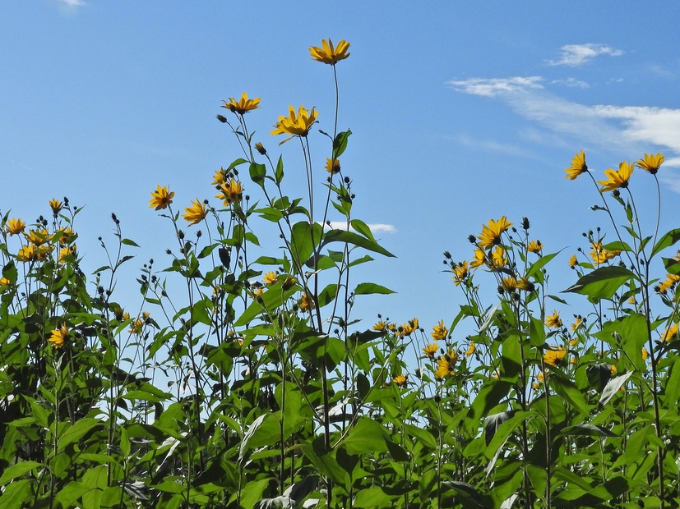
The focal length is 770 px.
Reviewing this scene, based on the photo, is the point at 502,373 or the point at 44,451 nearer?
the point at 502,373

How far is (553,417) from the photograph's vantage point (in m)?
2.26

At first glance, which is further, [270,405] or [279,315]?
[270,405]

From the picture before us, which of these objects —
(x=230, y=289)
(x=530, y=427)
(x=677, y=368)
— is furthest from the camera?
(x=230, y=289)

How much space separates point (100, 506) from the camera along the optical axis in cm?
262

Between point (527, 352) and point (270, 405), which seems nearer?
point (527, 352)

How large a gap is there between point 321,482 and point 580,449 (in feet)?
4.76

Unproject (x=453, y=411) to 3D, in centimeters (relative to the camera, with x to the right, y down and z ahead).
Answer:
(48, 67, 327)

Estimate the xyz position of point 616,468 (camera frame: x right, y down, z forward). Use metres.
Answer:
(0.93, 0.72, 2.57)

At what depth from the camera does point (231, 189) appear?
345 centimetres

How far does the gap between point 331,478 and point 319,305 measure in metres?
0.53

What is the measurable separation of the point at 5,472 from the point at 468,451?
1590mm

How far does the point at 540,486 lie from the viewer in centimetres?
214

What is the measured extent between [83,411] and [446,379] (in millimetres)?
1915

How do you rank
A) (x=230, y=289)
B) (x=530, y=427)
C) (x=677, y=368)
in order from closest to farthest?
(x=677, y=368), (x=530, y=427), (x=230, y=289)

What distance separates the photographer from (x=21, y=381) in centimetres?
458

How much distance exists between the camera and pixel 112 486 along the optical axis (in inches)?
106

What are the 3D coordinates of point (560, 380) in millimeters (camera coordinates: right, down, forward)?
(587, 336, 2036)

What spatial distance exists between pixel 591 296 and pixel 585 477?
2.41 feet

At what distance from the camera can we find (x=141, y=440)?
3421 mm

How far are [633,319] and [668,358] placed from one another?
57cm

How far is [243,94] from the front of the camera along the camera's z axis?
10.5 ft

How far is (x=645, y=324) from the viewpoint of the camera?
2016mm
